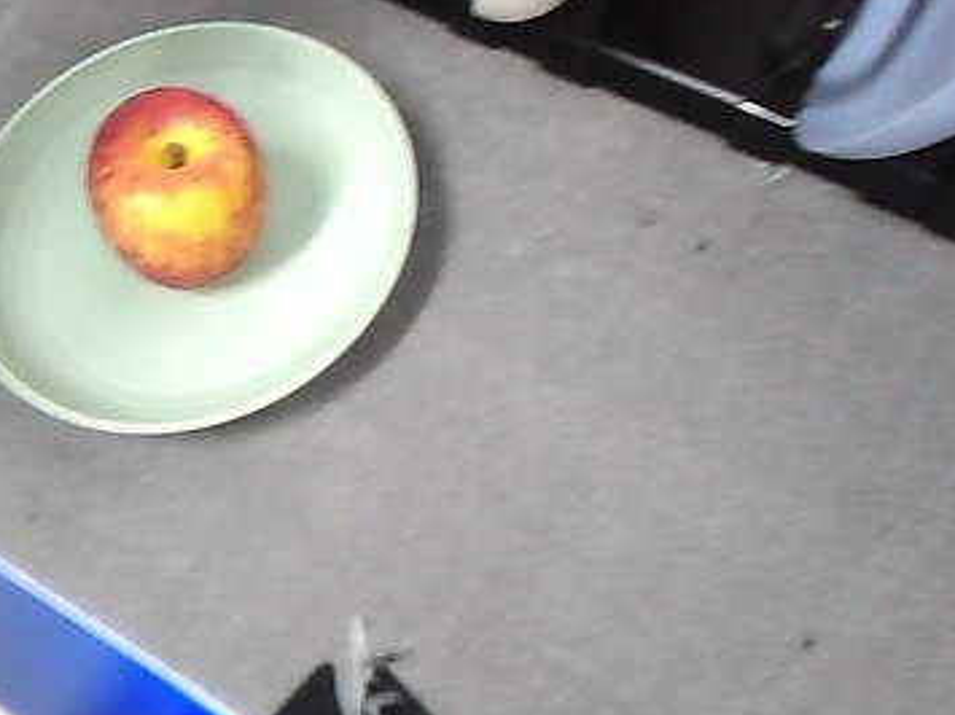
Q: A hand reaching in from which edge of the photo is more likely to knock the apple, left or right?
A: left
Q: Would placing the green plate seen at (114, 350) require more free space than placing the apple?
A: yes
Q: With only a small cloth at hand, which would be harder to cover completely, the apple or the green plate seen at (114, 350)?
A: the green plate
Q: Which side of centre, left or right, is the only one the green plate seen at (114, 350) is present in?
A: left
